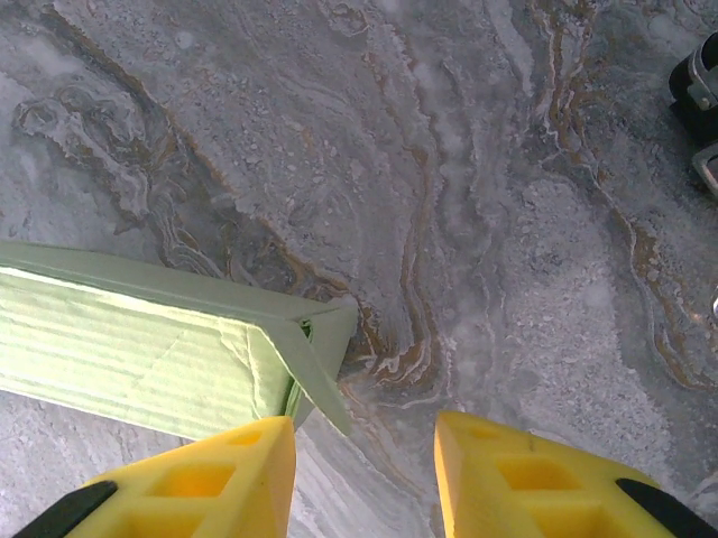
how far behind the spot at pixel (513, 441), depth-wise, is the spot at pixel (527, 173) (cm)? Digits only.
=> 14.8
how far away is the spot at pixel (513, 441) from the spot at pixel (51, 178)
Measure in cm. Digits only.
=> 28.0
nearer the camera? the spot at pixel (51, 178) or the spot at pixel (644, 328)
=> spot at pixel (644, 328)
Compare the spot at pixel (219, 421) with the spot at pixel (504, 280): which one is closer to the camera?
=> spot at pixel (219, 421)
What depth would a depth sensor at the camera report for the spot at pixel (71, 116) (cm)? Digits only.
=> 25.1
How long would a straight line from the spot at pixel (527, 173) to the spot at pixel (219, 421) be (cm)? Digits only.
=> 18.4
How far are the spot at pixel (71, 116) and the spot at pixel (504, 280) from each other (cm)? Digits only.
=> 25.9
